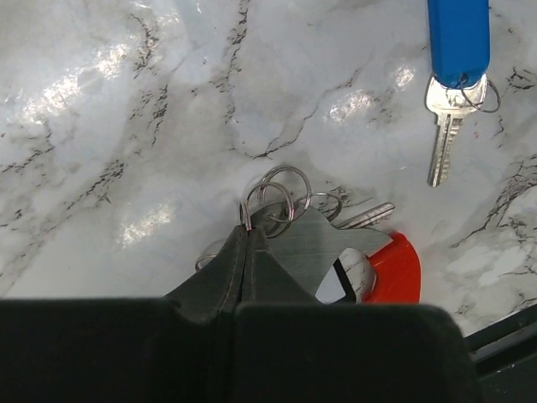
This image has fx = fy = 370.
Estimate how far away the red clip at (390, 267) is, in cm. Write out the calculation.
Real size ≈ 2.4 cm
Endpoints: (372, 267), (420, 267)
Size in the image = 420 - 372 = 48 px
Depth = focal length * real size / size in the image = 370 * 2.4 / 48 = 18.5 cm
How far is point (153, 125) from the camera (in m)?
0.145
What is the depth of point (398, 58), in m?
0.145
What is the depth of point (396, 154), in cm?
16.0
